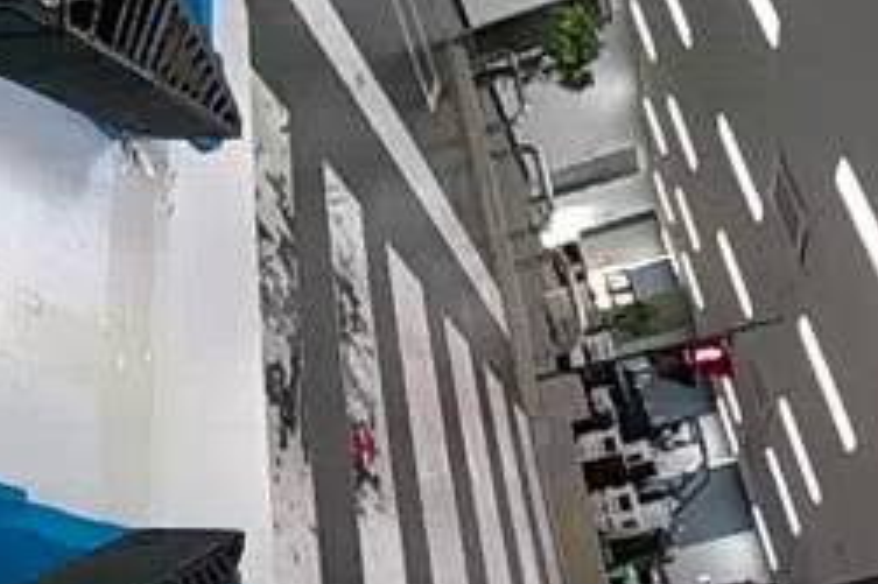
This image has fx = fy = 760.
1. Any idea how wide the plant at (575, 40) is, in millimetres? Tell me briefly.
Side to side, the width of the plant at (575, 40) is about 628 millimetres.
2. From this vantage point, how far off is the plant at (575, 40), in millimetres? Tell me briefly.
The range from the camera to the plant at (575, 40) is 8522 millimetres.
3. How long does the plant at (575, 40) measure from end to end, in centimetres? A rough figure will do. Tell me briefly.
The true length of the plant at (575, 40), not its pixel size, is 97 centimetres.
